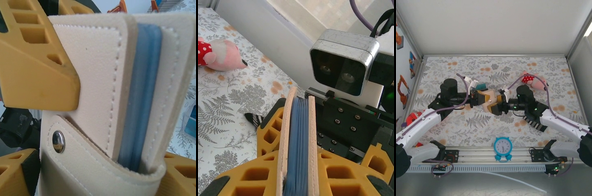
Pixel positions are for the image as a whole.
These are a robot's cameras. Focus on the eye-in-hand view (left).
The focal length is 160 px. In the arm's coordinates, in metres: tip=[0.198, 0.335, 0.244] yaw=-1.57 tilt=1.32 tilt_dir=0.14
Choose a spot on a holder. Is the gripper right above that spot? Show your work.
Holder: at (93, 69)
Spot straight below the gripper: (90, 156)
Error right in the image ≈ 0.029 m
Error up in the image ≈ 0.000 m
Image right, in the arm's axes = (cos(yaw), sin(yaw)) = (cos(-1.57), sin(-1.57)) = (0.001, -1.000)
Image up, in the arm's axes = (-sin(yaw), cos(yaw)) = (1.000, 0.001)
Move = error right × image right + error up × image up = 0.029 × (0.001, -1.000) + 0.000 × (1.000, 0.001) = (0.000, -0.029) m
New position = tip + move = (0.198, 0.335) + (0.000, -0.029) = (0.198, 0.306) m
Length of the move = √(0.000² + (-0.029)²) = 0.029 m
Lined up (within 0.02 m)? 0.029 ≥ 0.02, so no
